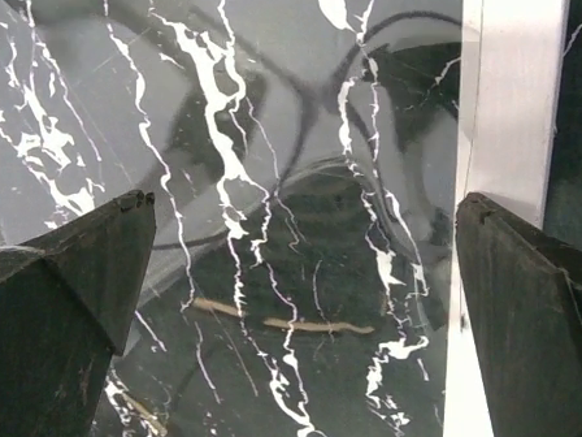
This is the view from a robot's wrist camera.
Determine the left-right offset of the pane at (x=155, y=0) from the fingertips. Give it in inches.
left: 2.1 inches

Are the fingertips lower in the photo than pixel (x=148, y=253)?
no

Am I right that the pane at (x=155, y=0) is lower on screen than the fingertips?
no

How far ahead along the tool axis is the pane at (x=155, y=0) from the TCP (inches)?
3.3 inches

